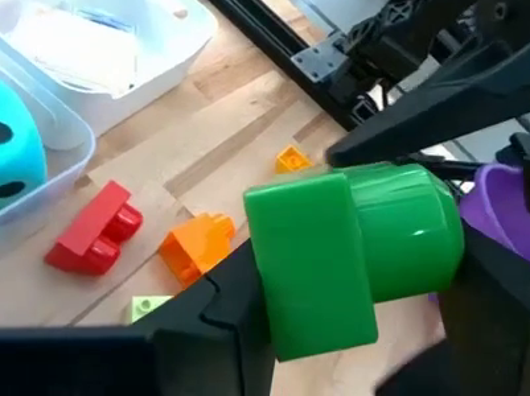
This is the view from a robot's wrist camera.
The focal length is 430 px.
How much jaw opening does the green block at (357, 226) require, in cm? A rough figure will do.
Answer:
~4 centimetres
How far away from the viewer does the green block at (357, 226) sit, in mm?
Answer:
~76 millimetres
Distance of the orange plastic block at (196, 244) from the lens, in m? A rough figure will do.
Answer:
~0.33 metres
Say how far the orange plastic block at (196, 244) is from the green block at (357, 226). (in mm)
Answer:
~278 millimetres
